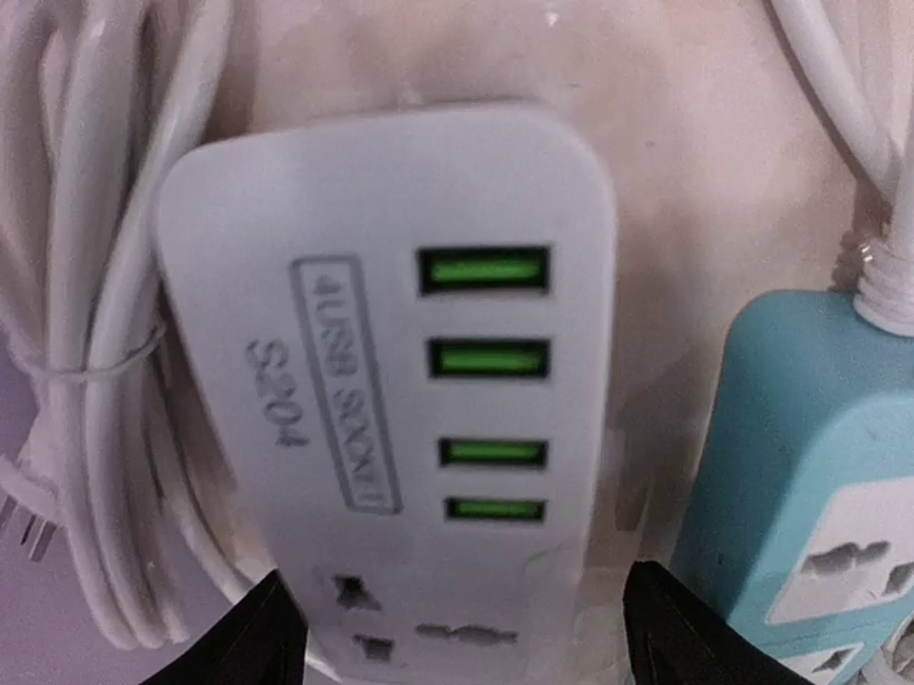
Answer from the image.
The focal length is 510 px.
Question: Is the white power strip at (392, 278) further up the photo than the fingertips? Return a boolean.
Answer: true

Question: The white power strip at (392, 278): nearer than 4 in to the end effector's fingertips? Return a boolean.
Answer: true

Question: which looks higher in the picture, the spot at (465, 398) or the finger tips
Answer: the spot at (465, 398)

